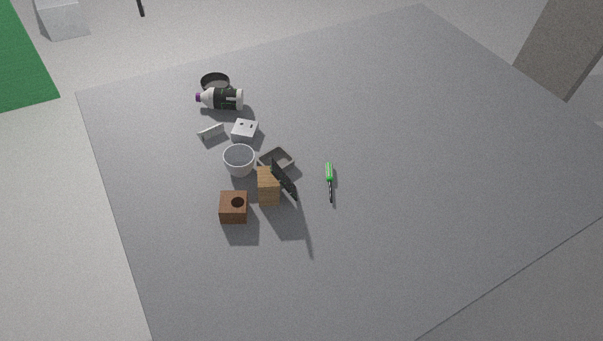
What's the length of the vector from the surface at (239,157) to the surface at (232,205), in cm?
Roughly 17.9 cm.
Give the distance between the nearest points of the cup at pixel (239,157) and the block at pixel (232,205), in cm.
Roughly 6.8 cm.
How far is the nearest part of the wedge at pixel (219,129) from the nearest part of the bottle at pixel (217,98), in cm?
Roughly 5.5 cm.
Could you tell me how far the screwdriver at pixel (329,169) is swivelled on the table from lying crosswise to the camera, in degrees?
Roughly 90°.
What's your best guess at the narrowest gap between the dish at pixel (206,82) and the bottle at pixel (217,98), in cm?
Roughly 1.2 cm.
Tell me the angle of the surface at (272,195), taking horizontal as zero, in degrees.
Roughly 90°.
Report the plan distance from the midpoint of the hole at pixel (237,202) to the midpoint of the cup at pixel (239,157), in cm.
Roughly 15.0 cm.
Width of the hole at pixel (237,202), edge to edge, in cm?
Roughly 3.4 cm.
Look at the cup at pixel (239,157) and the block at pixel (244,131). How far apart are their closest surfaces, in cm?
Roughly 6.6 cm.
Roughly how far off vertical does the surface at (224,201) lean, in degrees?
Roughly 90°.
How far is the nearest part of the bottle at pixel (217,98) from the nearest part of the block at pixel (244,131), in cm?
Roughly 4.9 cm.
